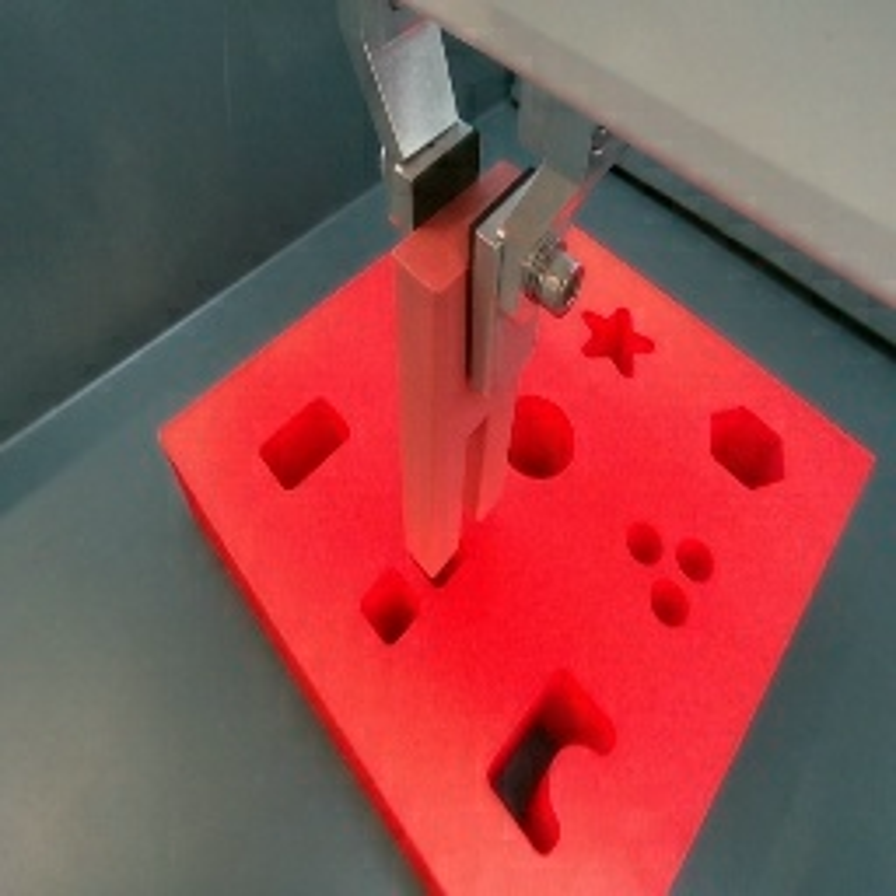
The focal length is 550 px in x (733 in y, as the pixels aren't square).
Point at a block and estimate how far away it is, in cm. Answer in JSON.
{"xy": [568, 705], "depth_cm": 20.3}
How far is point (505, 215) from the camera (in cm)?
11.6
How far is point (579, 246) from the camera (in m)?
0.305
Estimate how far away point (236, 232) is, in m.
0.347
